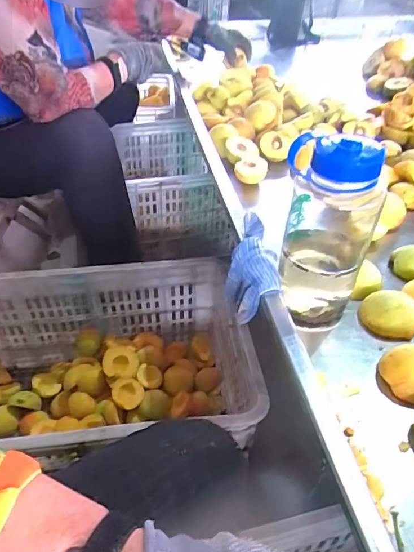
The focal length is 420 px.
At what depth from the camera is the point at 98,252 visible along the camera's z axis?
116.0cm

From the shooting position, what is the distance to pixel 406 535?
1.110 feet

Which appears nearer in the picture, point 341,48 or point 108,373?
point 108,373

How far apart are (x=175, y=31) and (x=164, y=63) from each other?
0.512ft

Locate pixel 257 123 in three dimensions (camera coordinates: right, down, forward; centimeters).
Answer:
(9.8, -30.0, 86.1)

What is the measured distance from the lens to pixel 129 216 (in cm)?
109.6

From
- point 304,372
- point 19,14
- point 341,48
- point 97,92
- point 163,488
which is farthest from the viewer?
point 341,48

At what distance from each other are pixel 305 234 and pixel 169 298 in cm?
39.5

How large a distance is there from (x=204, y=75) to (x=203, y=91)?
30.6 centimetres

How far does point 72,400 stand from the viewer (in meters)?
0.777

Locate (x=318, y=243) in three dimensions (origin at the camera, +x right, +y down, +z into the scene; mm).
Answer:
(133, -39, 514)

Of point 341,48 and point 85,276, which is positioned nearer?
point 85,276

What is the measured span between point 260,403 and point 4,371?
2.076 ft

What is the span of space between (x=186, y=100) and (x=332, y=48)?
2.356ft

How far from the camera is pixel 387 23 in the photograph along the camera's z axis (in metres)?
1.416

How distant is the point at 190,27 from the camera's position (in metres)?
1.097

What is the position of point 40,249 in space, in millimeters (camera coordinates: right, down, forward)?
(-494, -78, 1230)

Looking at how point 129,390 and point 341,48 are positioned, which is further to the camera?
point 341,48

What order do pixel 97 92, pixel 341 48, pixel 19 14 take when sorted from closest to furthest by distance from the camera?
pixel 19 14 → pixel 97 92 → pixel 341 48

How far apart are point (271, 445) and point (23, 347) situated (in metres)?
0.558

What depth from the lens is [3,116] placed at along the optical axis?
86.8 centimetres

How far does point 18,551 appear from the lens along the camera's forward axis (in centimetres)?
22.5

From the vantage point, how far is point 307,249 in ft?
1.695
